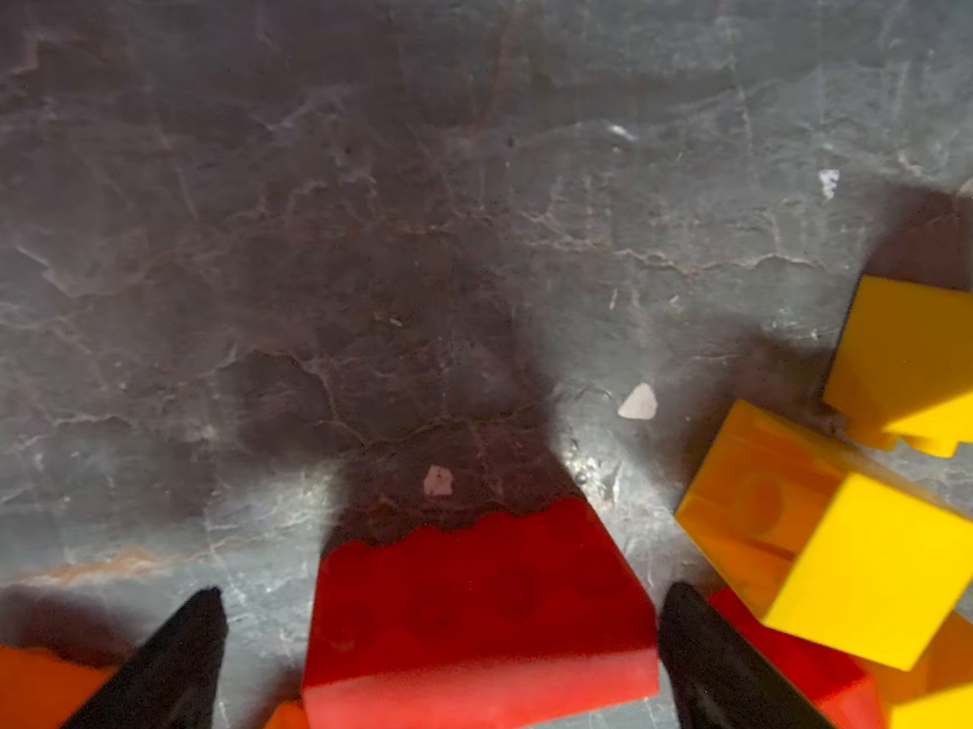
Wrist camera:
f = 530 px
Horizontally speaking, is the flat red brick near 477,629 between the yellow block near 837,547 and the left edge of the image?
yes
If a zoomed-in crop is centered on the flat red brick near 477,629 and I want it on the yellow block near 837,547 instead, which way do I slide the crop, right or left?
right
